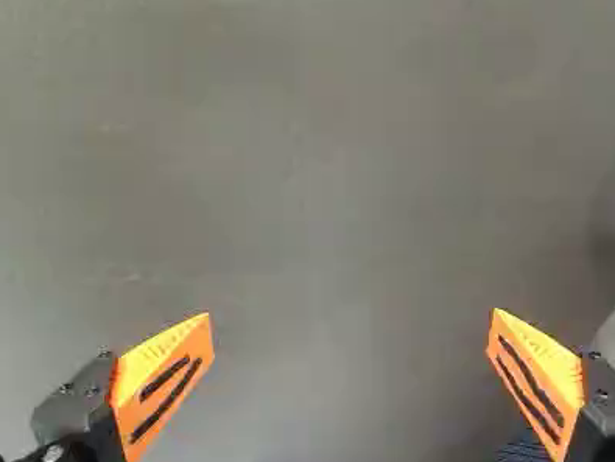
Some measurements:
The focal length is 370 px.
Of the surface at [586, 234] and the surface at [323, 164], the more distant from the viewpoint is the surface at [586, 234].
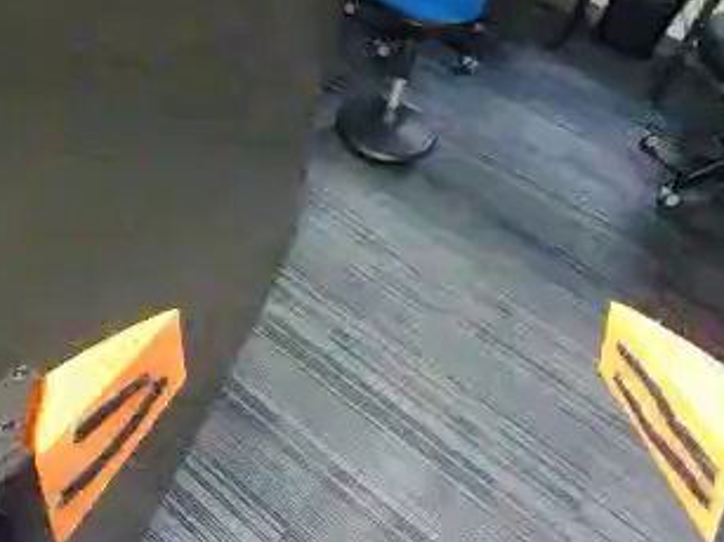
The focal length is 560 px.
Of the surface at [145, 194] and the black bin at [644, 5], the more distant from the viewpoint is the black bin at [644, 5].
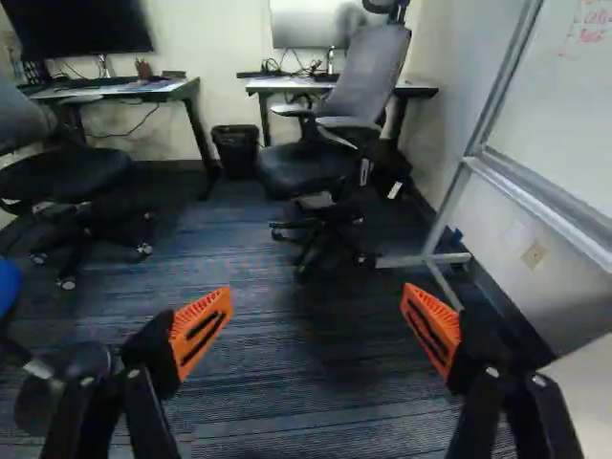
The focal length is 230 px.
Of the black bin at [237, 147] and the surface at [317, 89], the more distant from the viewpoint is the black bin at [237, 147].
